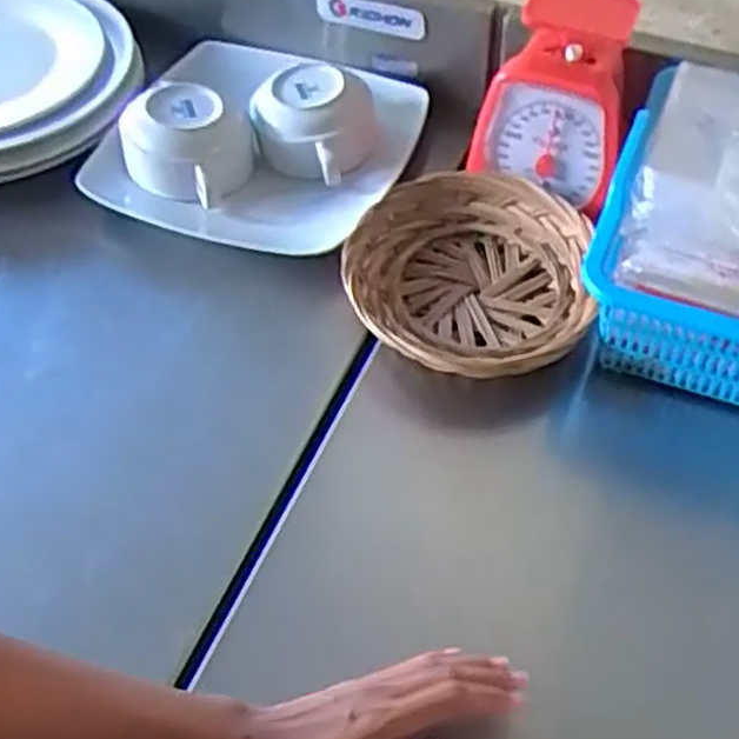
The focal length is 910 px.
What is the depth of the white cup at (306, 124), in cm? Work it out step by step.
Endpoints: (251, 123), (377, 124)
Physical size: about 10.8 cm
Apparent size = sqrt((377 - 251)^2 + (124 - 123)^2) = 126 px
Distance from the camera = focal length * physical size / apparent size = 910 * 10.8 / 126 = 78.0 cm
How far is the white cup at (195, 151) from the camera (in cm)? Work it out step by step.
Endpoints: (119, 141), (254, 141)
Physical size: about 11.3 cm
Apparent size = 254 - 119 = 135 px
Distance from the camera = focal length * physical size / apparent size = 910 * 11.3 / 135 = 76.2 cm
